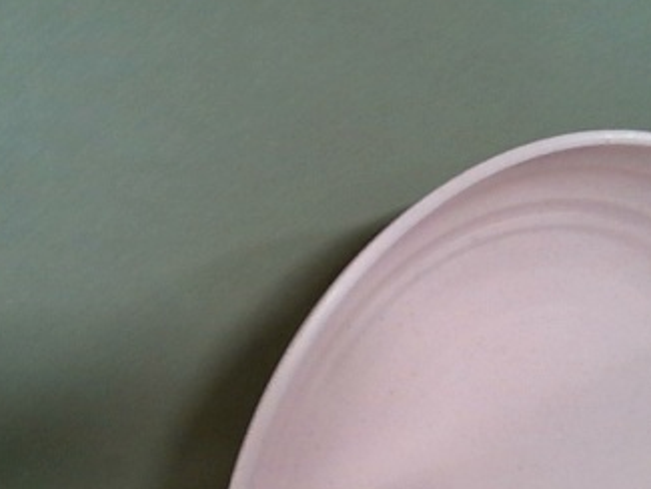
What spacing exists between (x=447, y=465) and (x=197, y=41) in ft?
0.36

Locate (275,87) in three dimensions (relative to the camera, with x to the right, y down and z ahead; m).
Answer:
(-0.012, -0.036, 0.182)

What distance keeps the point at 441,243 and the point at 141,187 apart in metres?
0.07

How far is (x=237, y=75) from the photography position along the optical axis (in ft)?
0.58

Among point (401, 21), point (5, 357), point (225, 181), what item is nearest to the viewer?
point (5, 357)

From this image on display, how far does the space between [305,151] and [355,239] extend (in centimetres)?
2.4

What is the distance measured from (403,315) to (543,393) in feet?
0.14

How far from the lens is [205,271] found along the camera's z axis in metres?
0.17

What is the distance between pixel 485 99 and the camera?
0.21m

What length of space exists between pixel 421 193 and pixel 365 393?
6.0 centimetres

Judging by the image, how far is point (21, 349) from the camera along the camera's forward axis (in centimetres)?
15.5

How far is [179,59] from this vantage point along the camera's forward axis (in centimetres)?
17.3

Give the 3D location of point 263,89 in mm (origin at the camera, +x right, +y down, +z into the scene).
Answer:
(-15, -35, 181)

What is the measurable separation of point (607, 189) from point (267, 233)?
0.08m

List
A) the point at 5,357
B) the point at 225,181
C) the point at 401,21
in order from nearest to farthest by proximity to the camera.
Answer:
1. the point at 5,357
2. the point at 225,181
3. the point at 401,21

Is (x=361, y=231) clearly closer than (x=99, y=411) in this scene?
No

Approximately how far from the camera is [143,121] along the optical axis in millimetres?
169

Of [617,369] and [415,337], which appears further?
[617,369]

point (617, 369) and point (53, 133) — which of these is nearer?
point (53, 133)

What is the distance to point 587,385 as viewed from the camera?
18.6 cm

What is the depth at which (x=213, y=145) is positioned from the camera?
17.5cm

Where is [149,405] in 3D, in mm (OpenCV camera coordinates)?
(-39, 35, 166)

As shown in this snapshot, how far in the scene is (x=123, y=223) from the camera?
165mm
